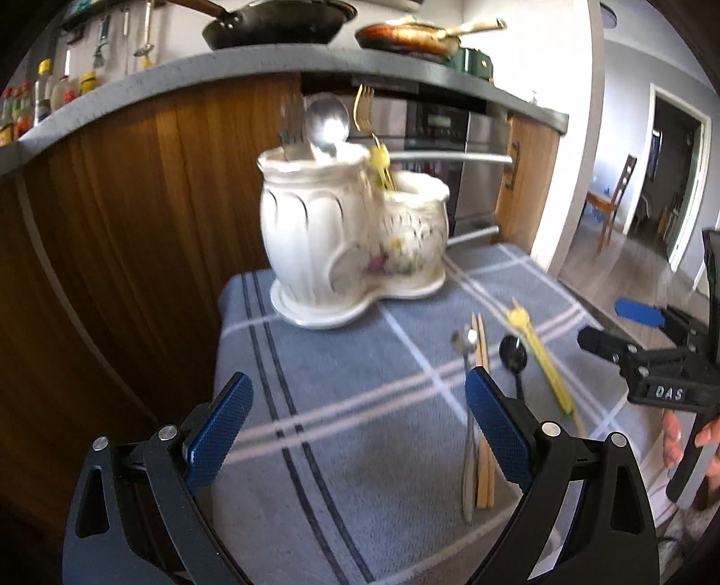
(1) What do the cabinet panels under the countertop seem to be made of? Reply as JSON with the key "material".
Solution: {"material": "wood"}
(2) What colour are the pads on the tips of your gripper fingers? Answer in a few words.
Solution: blue
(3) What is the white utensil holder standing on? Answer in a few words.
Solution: a plaid cloth
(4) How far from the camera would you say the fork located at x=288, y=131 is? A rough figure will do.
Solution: 8 inches
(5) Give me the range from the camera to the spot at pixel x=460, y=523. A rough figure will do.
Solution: 5 inches
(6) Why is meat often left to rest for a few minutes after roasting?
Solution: Resting helps the meat hold on to its juices when it is cut.
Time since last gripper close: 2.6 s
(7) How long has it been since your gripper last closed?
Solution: It has been 2.6 seconds since my gripper last closed.
